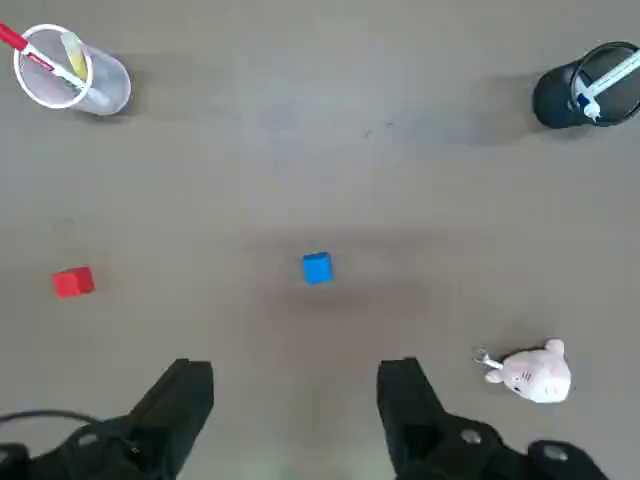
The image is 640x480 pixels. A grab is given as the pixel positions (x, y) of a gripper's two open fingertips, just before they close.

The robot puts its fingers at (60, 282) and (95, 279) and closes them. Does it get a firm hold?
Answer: Yes

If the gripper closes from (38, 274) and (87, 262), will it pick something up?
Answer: No

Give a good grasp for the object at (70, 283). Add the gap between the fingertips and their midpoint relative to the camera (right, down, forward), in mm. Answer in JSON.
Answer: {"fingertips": [[74, 263], [81, 296]], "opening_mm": 52, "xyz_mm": [-373, 55, 584]}

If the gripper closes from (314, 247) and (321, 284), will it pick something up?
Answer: Yes

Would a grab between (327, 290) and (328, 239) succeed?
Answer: Yes

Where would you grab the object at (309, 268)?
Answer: [[298, 268], [337, 263]]

